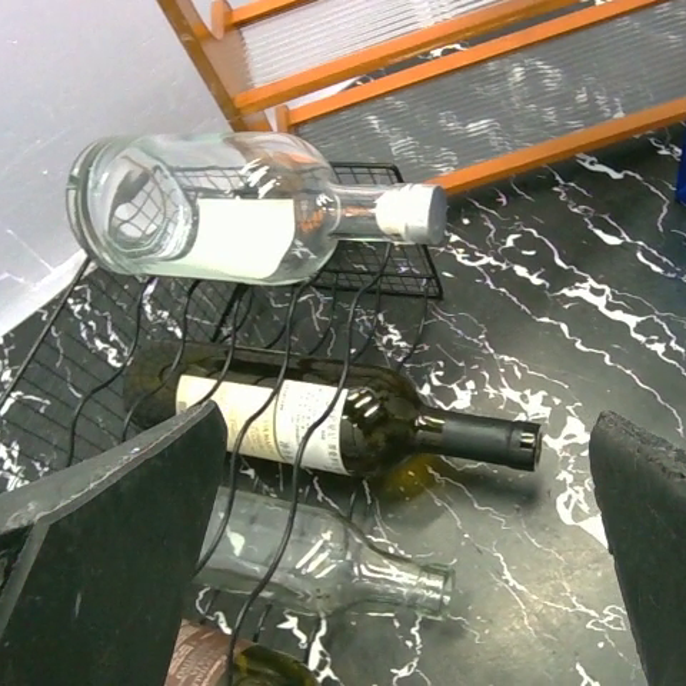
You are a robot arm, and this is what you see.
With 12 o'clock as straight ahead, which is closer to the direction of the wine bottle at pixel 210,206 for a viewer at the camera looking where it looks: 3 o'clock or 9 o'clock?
9 o'clock
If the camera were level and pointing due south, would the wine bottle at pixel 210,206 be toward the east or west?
east
